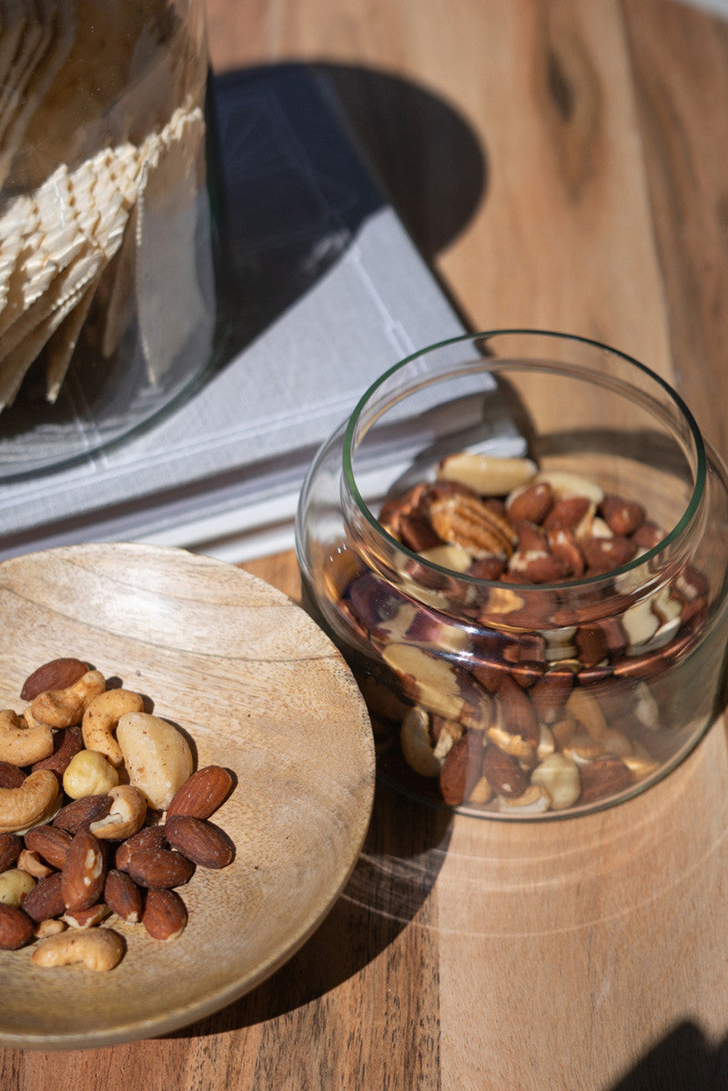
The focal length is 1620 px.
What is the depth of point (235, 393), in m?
0.568
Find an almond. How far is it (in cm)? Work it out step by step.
Position in the image: (461, 768)
Opposite edges: (449, 805), (474, 731)
Apparent span = sqrt((474 - 449)^2 + (805 - 731)^2) = 78 px
Real span ≈ 2.3 cm
Distance from the camera = focal length * real span / apparent span = 1620 * 2.3 / 78 = 47.8 cm
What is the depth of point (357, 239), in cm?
61.8
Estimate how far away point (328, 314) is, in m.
0.594
